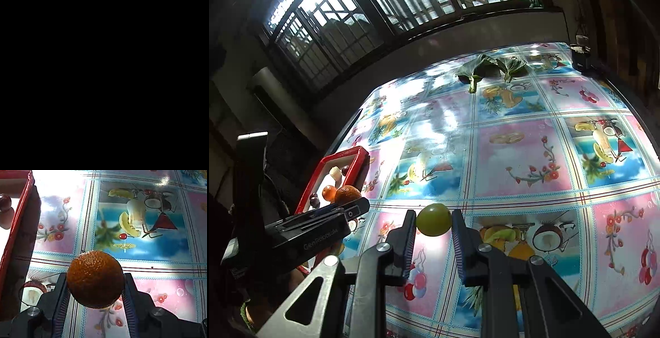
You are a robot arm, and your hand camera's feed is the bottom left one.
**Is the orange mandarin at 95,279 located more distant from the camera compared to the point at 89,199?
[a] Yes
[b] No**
b

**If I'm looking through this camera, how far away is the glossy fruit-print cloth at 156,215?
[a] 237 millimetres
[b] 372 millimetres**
a

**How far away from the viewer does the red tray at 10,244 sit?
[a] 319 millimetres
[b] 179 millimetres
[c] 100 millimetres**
b

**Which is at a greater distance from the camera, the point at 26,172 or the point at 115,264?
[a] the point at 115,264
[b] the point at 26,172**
b

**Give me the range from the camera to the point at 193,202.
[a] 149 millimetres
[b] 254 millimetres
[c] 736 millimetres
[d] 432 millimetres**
b

